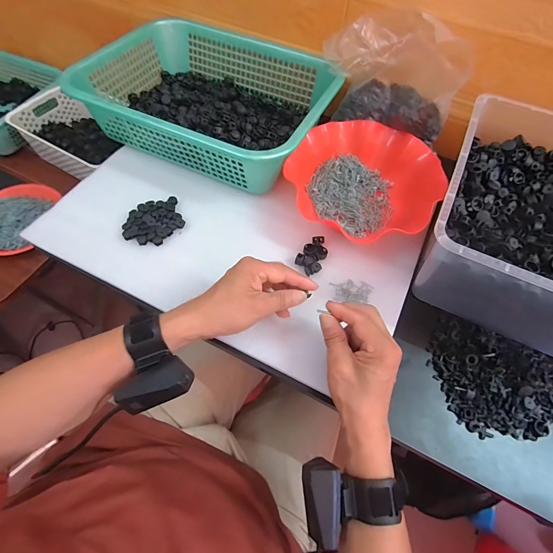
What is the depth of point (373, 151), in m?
0.472
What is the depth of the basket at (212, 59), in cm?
55.6
